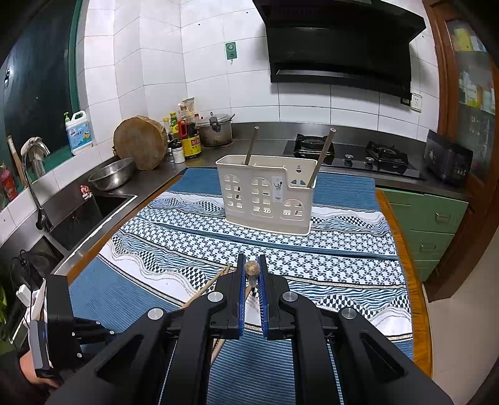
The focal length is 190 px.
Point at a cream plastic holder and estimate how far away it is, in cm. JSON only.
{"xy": [267, 194], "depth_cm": 35.9}
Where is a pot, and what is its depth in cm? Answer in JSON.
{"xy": [215, 130], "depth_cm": 99.8}
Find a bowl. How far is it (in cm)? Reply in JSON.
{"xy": [117, 173], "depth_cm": 73.7}
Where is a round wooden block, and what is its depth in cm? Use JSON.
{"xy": [141, 138], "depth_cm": 81.8}
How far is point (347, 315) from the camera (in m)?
0.06
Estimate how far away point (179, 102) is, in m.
1.10
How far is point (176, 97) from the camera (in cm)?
105.2
